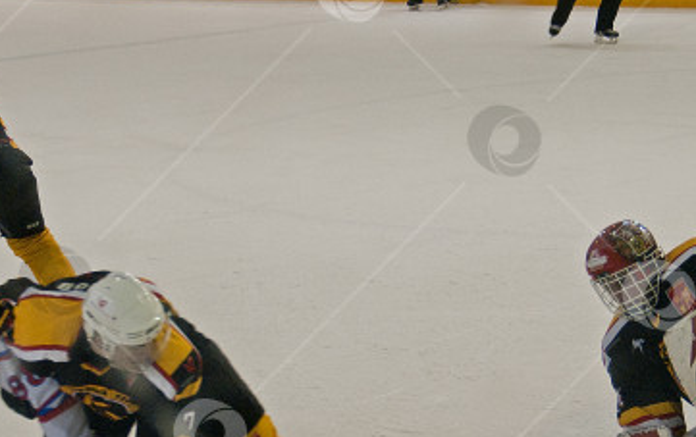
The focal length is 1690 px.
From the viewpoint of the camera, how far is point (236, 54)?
40.1 feet

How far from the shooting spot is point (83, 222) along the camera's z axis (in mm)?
7130

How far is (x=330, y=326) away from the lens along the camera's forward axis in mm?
5352

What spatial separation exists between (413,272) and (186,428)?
2658 millimetres

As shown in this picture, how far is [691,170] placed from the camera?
7.44 metres

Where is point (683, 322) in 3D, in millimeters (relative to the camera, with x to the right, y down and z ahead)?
(680, 211, 3439)

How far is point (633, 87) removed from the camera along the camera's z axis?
985 cm

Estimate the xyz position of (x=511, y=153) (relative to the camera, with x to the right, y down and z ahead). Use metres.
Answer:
(0.78, -0.31, 8.12)

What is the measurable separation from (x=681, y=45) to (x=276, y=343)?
695 cm

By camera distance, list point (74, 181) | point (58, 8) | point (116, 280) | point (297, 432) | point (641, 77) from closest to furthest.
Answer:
point (116, 280) < point (297, 432) < point (74, 181) < point (641, 77) < point (58, 8)

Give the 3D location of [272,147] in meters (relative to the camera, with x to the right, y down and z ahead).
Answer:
(-0.38, -0.36, 8.55)

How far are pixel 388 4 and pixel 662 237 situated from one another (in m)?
9.46

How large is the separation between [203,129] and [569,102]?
2.02m

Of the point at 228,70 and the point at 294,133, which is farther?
the point at 228,70

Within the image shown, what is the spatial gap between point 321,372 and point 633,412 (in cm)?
145

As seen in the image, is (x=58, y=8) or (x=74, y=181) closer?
(x=74, y=181)

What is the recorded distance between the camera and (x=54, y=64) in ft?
40.1

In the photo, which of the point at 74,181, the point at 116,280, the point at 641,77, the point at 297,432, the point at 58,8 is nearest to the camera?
the point at 116,280

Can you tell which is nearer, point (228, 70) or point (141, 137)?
point (141, 137)

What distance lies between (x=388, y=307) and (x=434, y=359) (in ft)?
1.95

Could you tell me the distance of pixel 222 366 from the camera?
3.56m

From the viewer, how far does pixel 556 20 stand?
12.1 m

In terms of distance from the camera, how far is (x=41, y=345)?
3.34 m
